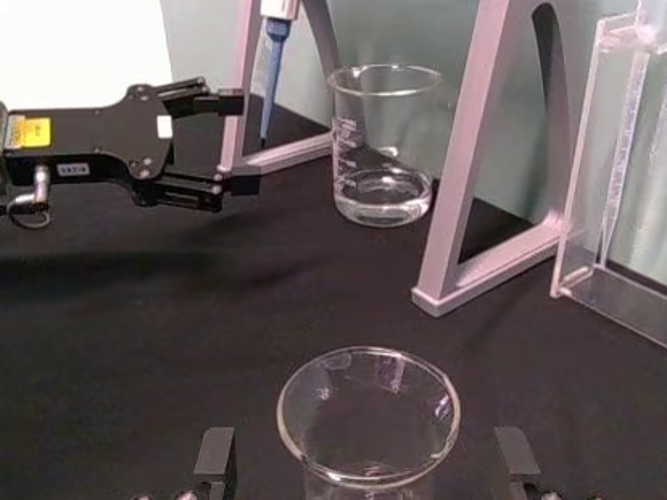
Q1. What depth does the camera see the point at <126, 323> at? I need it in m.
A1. 0.428

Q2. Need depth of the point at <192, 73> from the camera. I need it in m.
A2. 1.008

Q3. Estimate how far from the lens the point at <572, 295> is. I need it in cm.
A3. 43.8

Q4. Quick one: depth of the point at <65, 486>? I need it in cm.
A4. 31.5

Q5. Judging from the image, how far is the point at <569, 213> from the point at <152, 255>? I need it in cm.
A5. 31.1

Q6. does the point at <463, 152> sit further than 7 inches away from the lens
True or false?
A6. True.

